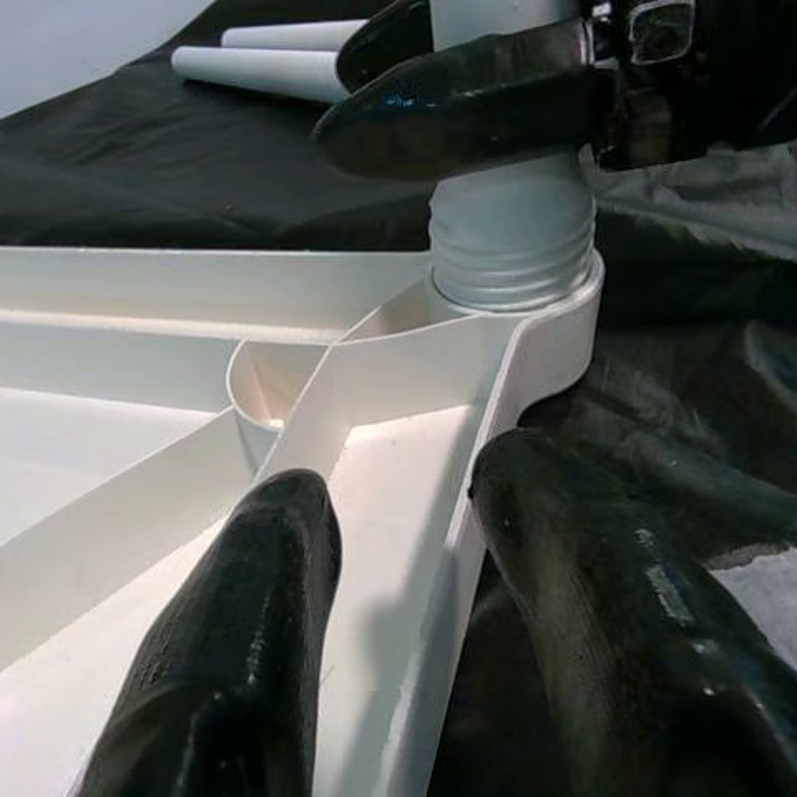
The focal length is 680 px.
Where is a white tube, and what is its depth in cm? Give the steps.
Location: (288, 73)
Endpoints: (258, 90), (260, 51)
Span in pixels = √((260 - 258)² + (90 - 51)²) = 39 px
Actual span ≈ 2.7 cm
Distance = focal length · actual span / span in pixels = 680 · 2.7 / 39 = 47.1 cm
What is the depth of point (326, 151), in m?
0.162
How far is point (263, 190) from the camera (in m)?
0.348
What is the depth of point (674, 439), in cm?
18.8
